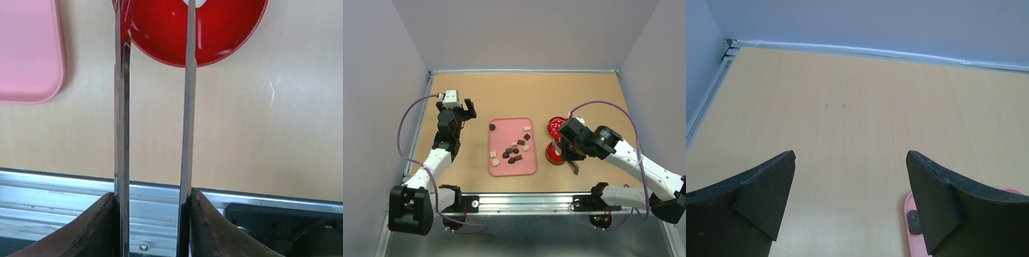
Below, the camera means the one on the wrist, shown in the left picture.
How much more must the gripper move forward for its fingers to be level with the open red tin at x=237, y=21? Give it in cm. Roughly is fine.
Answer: about 15 cm
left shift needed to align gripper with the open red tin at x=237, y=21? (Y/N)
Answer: N
